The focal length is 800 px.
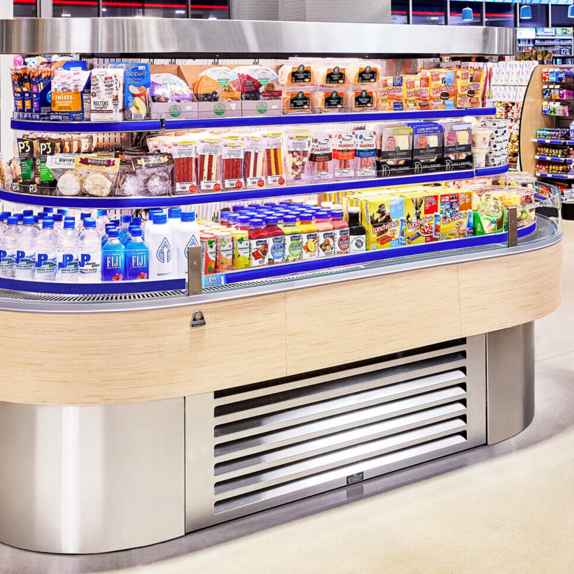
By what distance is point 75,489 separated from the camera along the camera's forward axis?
292 cm

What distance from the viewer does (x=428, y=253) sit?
144 inches

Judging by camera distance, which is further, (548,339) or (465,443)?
(548,339)

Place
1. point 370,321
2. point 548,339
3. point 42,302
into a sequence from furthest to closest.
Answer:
point 548,339 → point 370,321 → point 42,302

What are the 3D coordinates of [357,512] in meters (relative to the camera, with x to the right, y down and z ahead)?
(0.29, 0.92, 3.28)

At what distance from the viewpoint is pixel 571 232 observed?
9.70 meters

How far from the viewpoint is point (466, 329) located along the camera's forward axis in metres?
3.66

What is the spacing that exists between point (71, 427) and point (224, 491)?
25.9 inches

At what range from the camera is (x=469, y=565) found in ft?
9.44

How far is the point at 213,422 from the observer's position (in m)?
3.06

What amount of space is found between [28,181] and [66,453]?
1054mm

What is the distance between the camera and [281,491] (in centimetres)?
328

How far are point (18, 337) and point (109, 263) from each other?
41cm

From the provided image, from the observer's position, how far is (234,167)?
3.20 metres

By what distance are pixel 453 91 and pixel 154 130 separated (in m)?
1.54

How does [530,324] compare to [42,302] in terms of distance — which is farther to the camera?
[530,324]

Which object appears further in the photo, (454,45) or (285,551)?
(454,45)

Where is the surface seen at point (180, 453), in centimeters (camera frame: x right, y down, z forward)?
(-40, 63, 301)

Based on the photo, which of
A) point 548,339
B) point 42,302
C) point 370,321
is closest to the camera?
point 42,302

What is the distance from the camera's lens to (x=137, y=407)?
292cm

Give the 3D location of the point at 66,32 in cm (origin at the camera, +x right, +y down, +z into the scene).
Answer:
(-79, -92, 286)

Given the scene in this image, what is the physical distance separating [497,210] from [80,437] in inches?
87.0

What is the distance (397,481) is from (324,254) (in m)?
1.06
